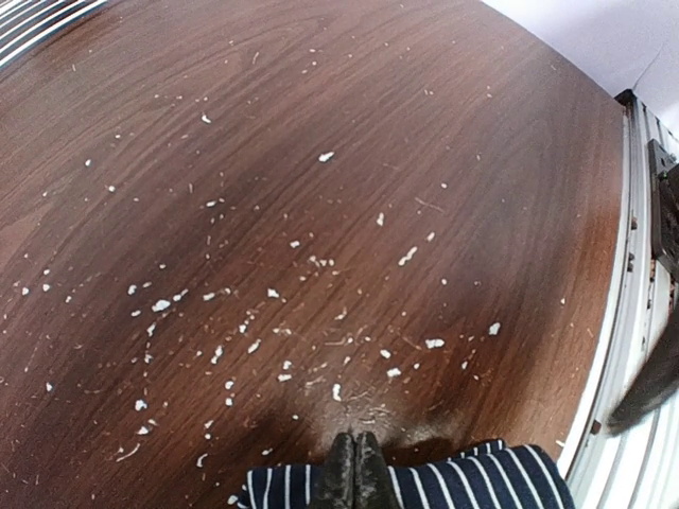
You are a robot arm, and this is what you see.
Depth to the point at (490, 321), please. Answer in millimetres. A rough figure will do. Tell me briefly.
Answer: Depth: 156 mm.
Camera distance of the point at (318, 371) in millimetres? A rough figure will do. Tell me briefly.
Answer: Approximately 131 mm.
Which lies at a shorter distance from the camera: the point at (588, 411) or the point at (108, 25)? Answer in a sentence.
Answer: Pretty sure it's the point at (588, 411).
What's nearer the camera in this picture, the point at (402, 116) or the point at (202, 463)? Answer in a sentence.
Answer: That's the point at (202, 463).
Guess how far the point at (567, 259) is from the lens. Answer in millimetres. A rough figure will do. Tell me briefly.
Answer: Roughly 185 mm.
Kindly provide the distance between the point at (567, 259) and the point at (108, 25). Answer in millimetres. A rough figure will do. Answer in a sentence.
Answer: That's roughly 366 mm.
